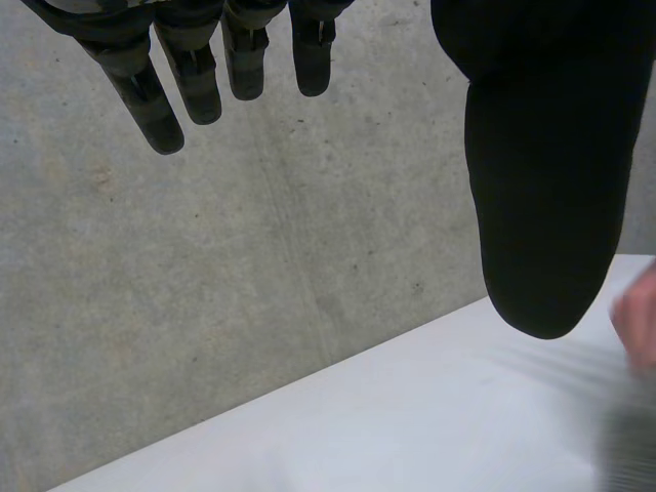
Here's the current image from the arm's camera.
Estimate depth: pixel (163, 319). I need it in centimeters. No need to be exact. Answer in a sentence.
Pixel (163, 319) has a depth from the camera of 62 cm.

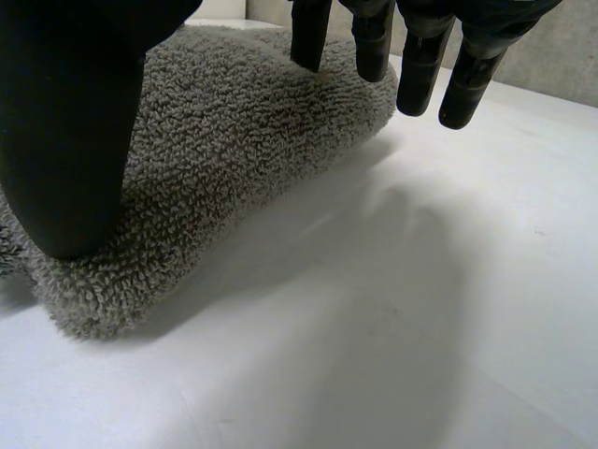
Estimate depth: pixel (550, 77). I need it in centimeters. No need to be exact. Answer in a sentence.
Pixel (550, 77) has a depth from the camera of 51 cm.

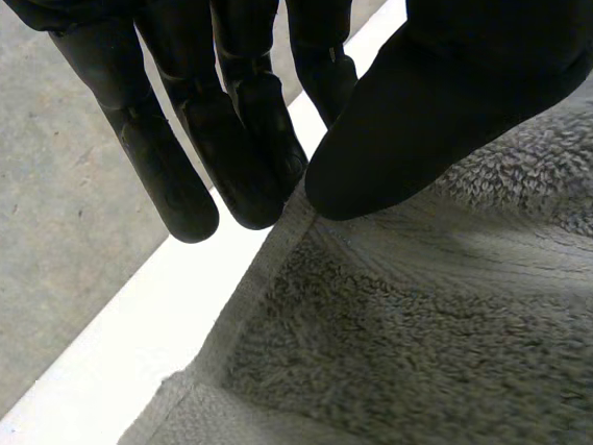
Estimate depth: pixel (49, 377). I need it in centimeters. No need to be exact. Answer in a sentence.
Pixel (49, 377) has a depth from the camera of 47 cm.

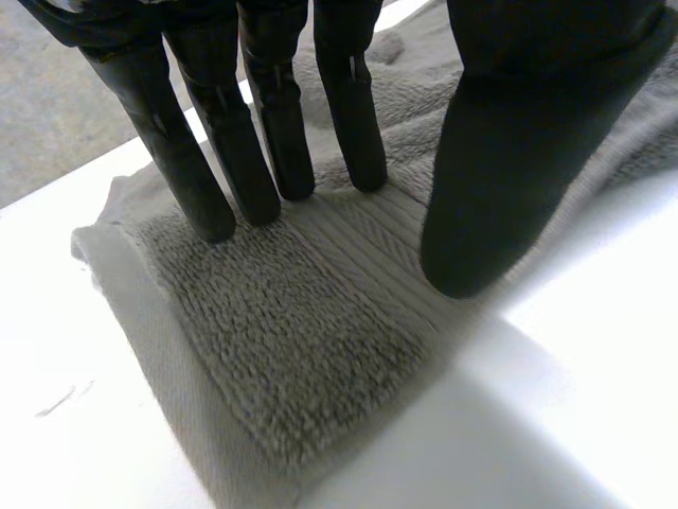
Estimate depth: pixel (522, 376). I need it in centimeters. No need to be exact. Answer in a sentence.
Pixel (522, 376) has a depth from the camera of 25 cm.

